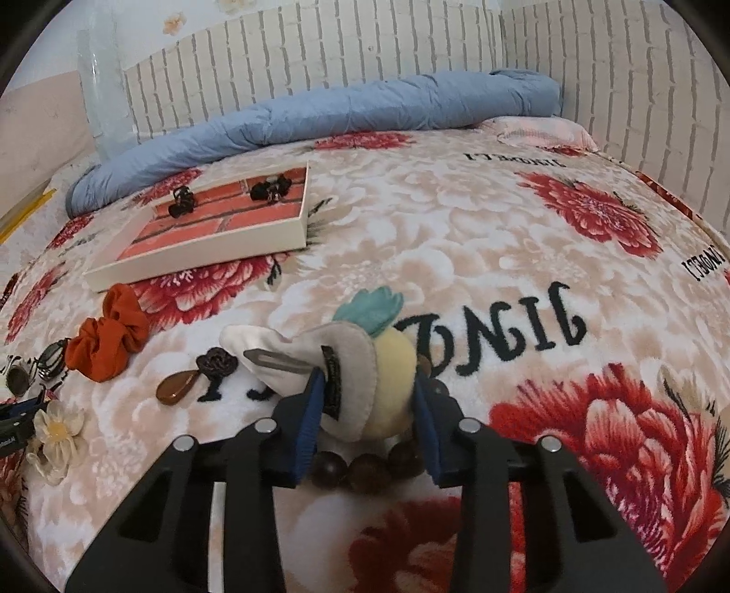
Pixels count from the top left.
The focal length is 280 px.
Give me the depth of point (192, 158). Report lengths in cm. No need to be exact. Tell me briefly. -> Seen from the camera, point (192, 158) lies at a depth of 70cm.
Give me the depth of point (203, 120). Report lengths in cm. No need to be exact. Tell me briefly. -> Seen from the camera, point (203, 120) lies at a depth of 94cm.
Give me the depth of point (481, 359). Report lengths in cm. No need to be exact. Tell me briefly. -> Seen from the camera, point (481, 359) lies at a depth of 16cm.
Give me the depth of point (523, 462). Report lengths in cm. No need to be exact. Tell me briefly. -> Seen from the camera, point (523, 462) lies at a depth of 6cm.
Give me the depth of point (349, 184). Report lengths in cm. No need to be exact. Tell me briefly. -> Seen from the camera, point (349, 184) lies at a depth of 40cm.
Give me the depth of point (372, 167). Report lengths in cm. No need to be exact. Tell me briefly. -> Seen from the camera, point (372, 167) lies at a depth of 43cm.
